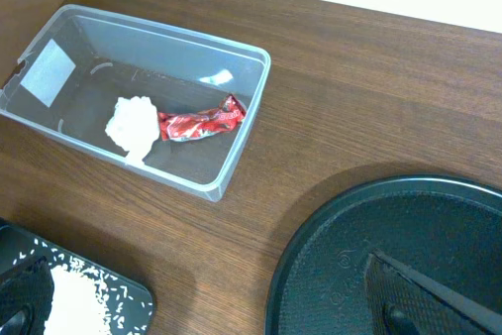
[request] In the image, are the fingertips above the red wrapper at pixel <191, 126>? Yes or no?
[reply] No.
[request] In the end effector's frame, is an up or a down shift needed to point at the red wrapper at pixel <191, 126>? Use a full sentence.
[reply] To aim directly at the red wrapper at pixel <191, 126>, the end effector must shift, in its own frame, down.
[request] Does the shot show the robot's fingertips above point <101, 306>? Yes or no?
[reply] Yes.
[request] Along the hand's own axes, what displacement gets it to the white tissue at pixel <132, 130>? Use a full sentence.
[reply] The hand-frame displacement from the fingertips to the white tissue at pixel <132, 130> is 10.9cm left, 8.9cm down and 34.4cm forward.
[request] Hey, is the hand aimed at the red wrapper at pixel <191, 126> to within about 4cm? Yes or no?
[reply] No.
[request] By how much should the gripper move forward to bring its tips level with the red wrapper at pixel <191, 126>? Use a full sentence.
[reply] Counting only the direction the gripper points, the red wrapper at pixel <191, 126> is ahead of the jaw tips by 33.6cm.
